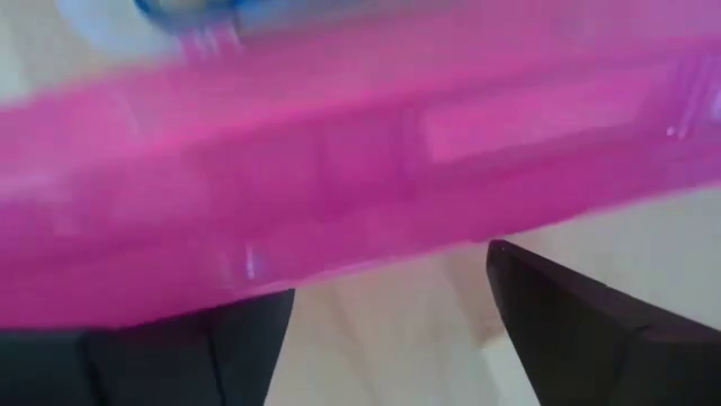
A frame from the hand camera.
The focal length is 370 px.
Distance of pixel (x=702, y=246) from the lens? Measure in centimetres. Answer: 16.3 centimetres.
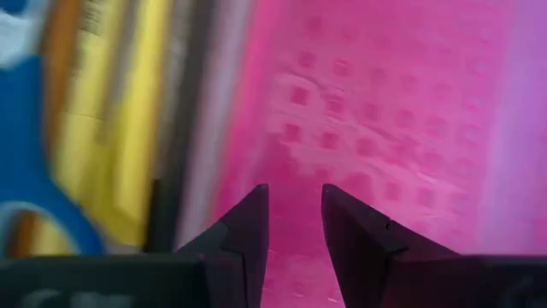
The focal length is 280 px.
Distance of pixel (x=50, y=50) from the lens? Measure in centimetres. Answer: 10.3 centimetres.
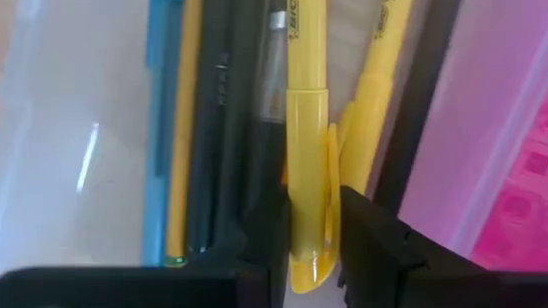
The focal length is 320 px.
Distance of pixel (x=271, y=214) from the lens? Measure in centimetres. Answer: 7.8 centimetres.
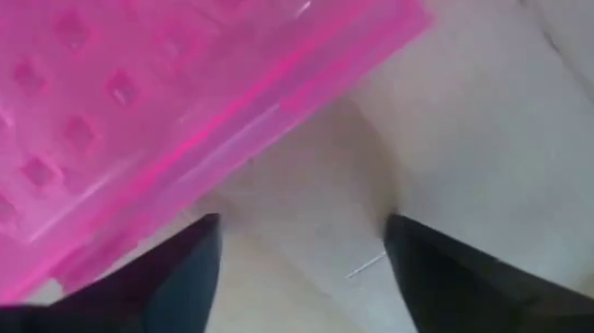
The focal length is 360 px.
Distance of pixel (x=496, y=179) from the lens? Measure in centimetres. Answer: 10.3 centimetres.
